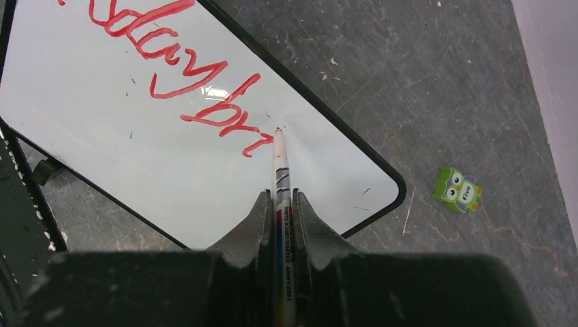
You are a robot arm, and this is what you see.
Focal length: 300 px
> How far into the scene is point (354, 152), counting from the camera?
About 210 millimeters.
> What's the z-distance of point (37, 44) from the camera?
About 209 millimeters.
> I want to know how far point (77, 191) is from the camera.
About 293 millimeters.
